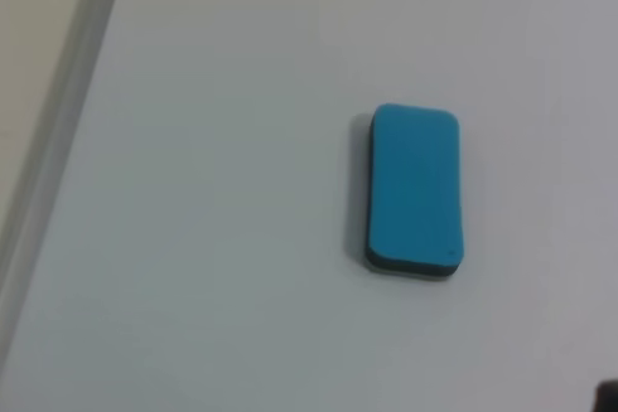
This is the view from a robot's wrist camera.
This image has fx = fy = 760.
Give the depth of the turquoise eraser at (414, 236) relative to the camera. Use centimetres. 40.5
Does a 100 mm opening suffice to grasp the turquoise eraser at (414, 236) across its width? yes
